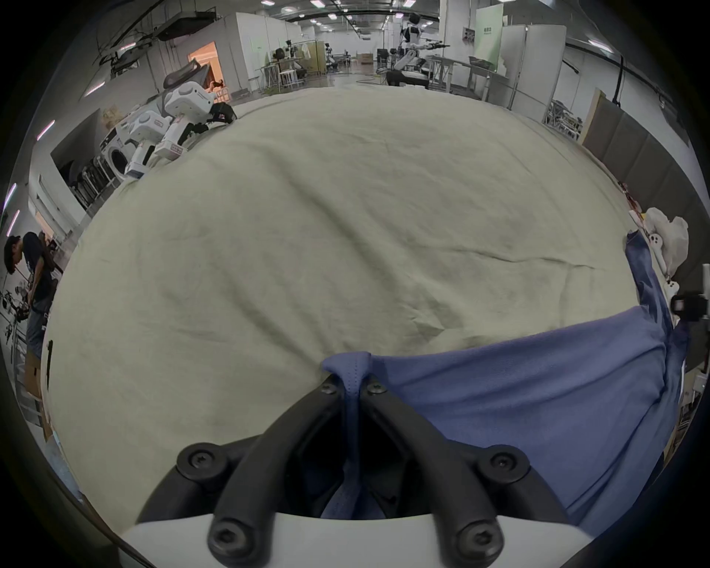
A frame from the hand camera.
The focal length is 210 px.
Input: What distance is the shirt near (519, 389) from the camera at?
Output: 91 millimetres
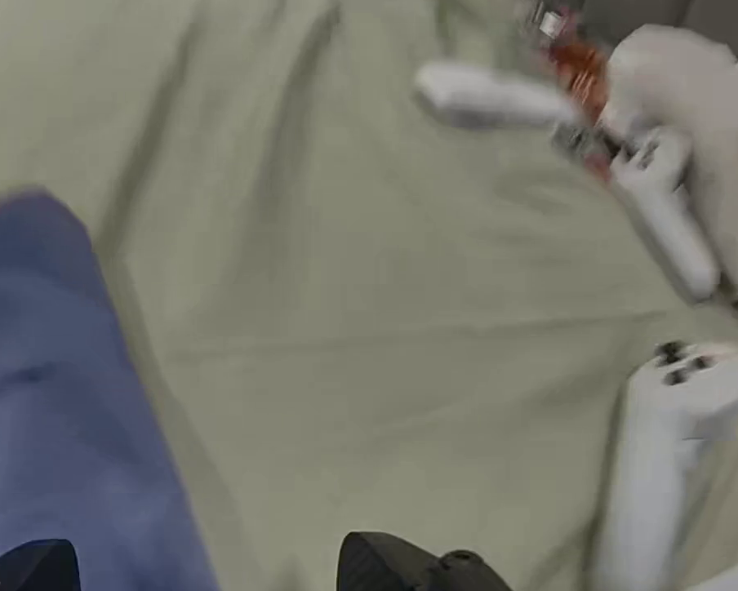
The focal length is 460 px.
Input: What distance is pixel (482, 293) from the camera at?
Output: 216 millimetres
